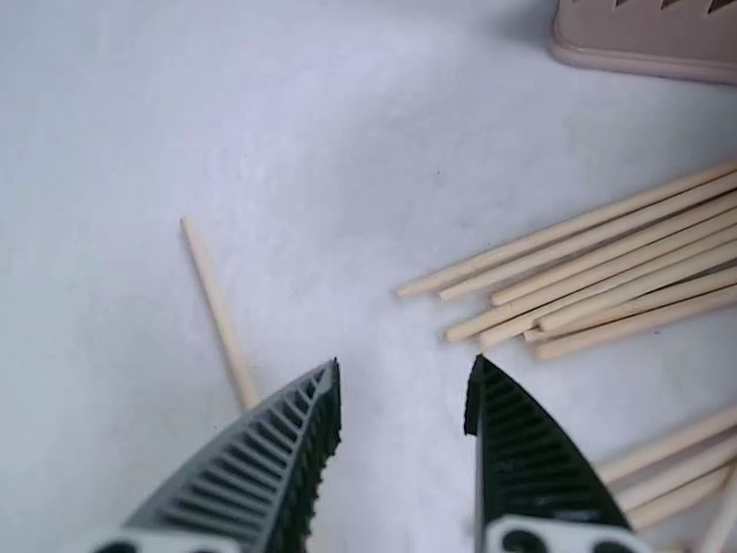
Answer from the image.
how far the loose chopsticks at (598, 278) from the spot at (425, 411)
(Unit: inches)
about 3.0 inches
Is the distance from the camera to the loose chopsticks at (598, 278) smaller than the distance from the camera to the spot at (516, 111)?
yes
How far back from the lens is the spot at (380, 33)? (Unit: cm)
about 25.8 centimeters
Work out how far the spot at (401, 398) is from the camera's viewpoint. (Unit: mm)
about 185 millimeters
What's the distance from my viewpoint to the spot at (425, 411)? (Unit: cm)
about 18.2 centimeters
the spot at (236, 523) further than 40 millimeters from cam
yes
